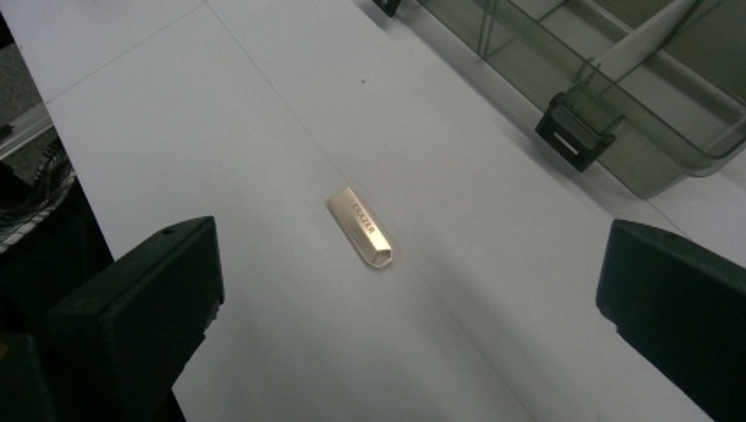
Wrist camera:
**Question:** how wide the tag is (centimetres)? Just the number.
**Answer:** 1.3

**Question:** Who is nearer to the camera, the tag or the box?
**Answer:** box

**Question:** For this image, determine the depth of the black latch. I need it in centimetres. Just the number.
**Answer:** 14.5

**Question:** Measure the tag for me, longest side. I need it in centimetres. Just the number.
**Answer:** 3.9

